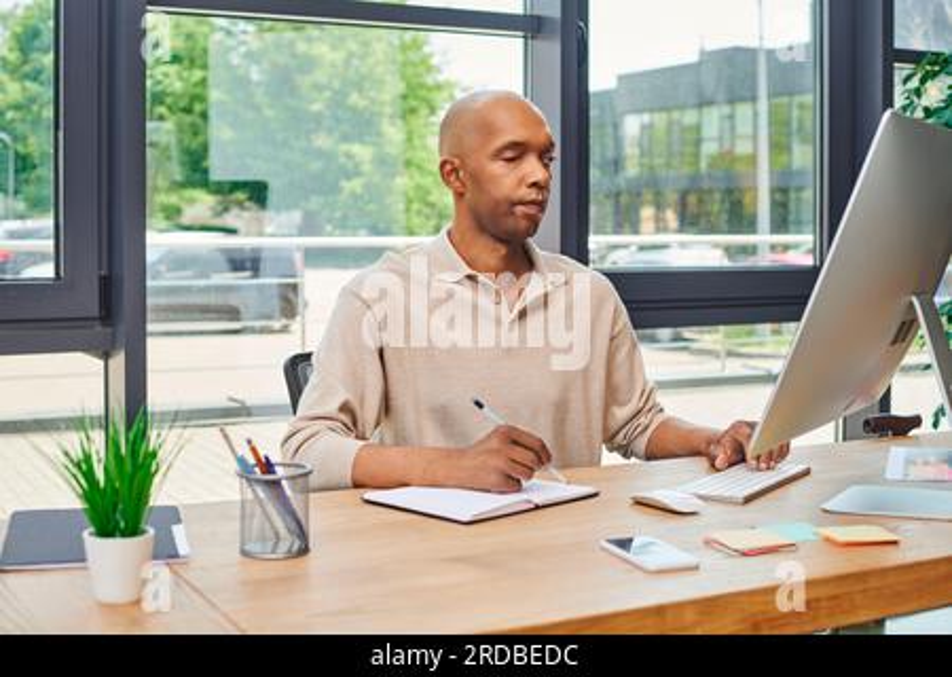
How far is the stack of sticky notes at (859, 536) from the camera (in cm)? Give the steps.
Edges: (818, 535), (898, 535)
True size ≈ 9.7 cm
Size in pixels = 898 − 818 = 80 px
Focal length ≈ 1230 px
Distance = focal length × true size ÷ size in pixels = 1230 × 9.7 ÷ 80 = 149.1 cm
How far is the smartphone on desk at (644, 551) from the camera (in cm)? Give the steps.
Edges: (608, 537), (691, 570)
True size ≈ 10.0 cm
Size in pixels = √((691 − 608)² + (570 − 537)²) = 89 px
Distance = focal length × true size ÷ size in pixels = 1230 × 10.0 ÷ 89 = 138.2 cm
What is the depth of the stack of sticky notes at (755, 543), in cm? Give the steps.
Edges: (707, 544), (791, 539)
True size ≈ 9.9 cm
Size in pixels = √((791 − 707)² + (544 − 539)²) = 84 px
Distance = focal length × true size ÷ size in pixels = 1230 × 9.9 ÷ 84 = 145.0 cm
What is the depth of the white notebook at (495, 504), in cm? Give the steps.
Edges: (369, 502), (598, 490)
True size ≈ 30.9 cm
Size in pixels = √((598 − 369)² + (502 − 490)²) = 229 px
Distance = focal length × true size ÷ size in pixels = 1230 × 30.9 ÷ 229 = 166.0 cm
